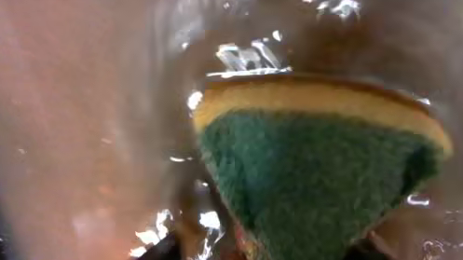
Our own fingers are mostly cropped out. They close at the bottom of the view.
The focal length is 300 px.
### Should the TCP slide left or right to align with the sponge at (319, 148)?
Right, I think.

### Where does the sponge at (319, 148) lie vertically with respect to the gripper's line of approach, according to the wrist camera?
Just 4.1 cm up.

